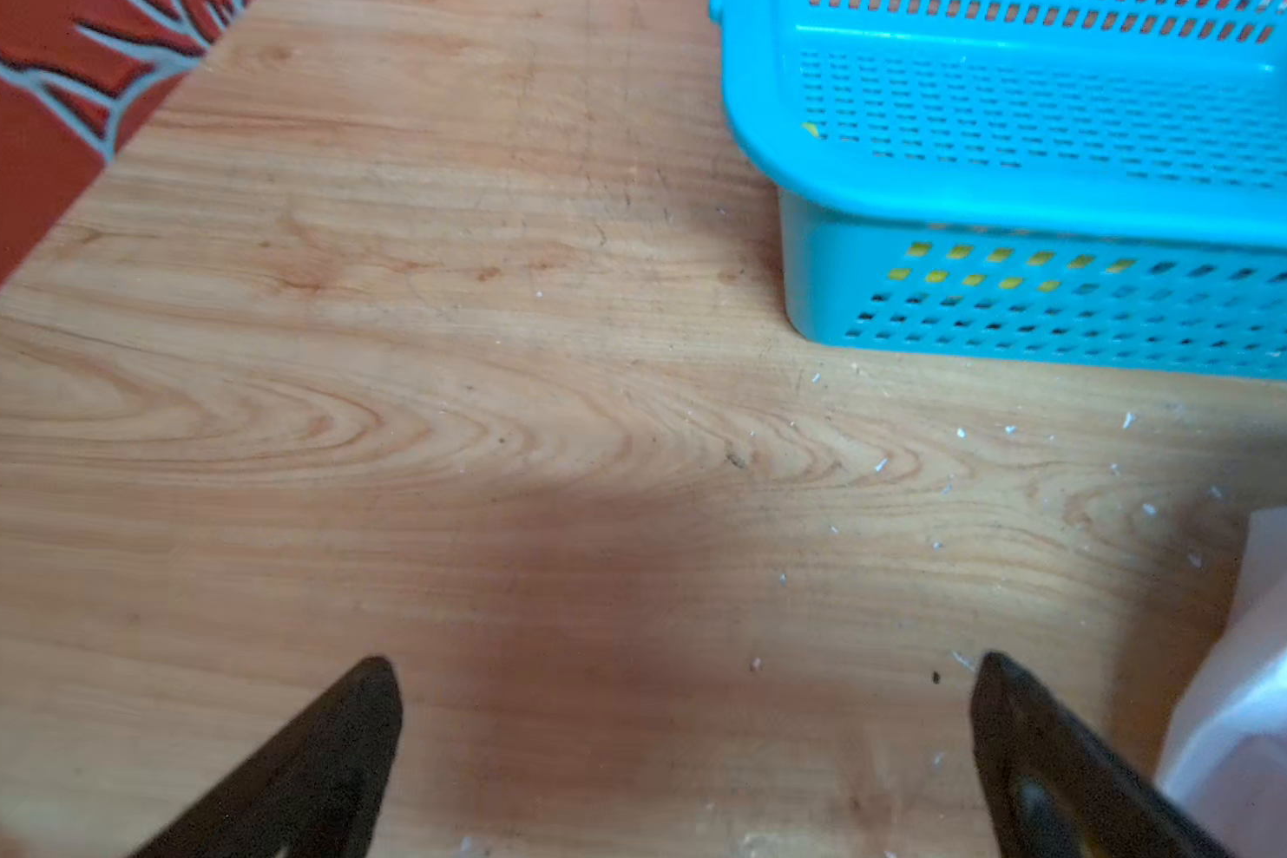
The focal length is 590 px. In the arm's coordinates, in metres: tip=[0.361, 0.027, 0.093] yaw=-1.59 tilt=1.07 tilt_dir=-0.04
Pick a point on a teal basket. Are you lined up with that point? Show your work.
Teal basket: pixel (1116, 95)
Going straight down, the gripper lands at: (668, 729)
Error right in the image ≈ 0.235 m
Error up in the image ≈ 0.264 m
Image right, in the arm's axes = (cos(yaw), sin(yaw)) = (cos(-1.59), sin(-1.59)) = (-0.019, -1.000)
Image up, in the arm's axes = (-sin(yaw), cos(yaw)) = (1.000, -0.019)
Move = error right * image right + error up * image up = 0.235 * (-0.019, -1.000) + 0.264 * (1.000, -0.019) = (0.260, -0.240) m
Target = tip + move = (0.361, 0.027) + (0.260, -0.240) = (0.621, -0.213) m
Distance to move = sqrt(0.260^2 + (-0.240)^2) = 0.354 m
Lined up (within 0.02 m)? 0.354 >= 0.02, so no
